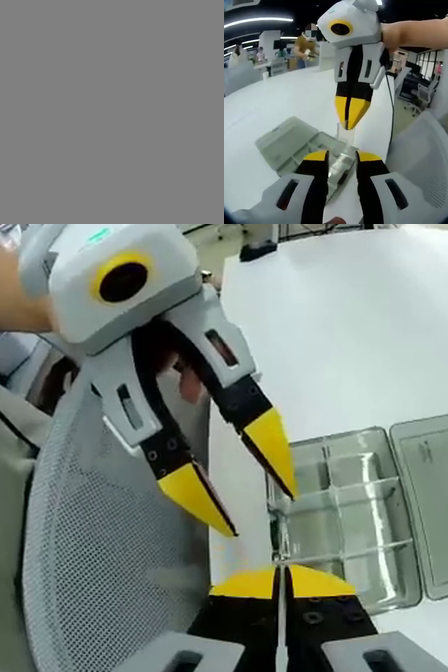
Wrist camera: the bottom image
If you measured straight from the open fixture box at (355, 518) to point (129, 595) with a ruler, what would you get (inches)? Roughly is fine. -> about 10 inches
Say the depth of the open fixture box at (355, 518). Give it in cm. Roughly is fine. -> about 24 centimeters
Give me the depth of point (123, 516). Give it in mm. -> about 291 millimeters
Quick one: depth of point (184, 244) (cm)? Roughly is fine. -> about 10 centimeters
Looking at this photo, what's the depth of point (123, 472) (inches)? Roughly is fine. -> about 12 inches
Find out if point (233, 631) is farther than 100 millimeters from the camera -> no
